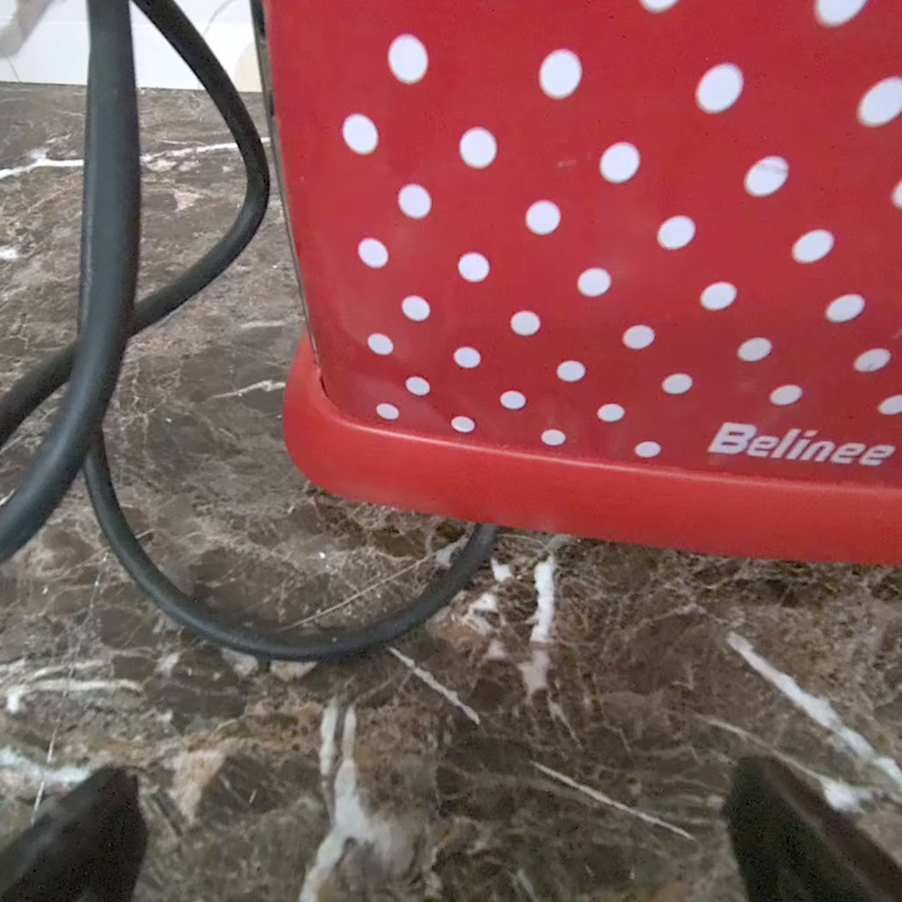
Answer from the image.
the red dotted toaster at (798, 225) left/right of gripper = right
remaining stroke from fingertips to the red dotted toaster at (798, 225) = 2.0 in
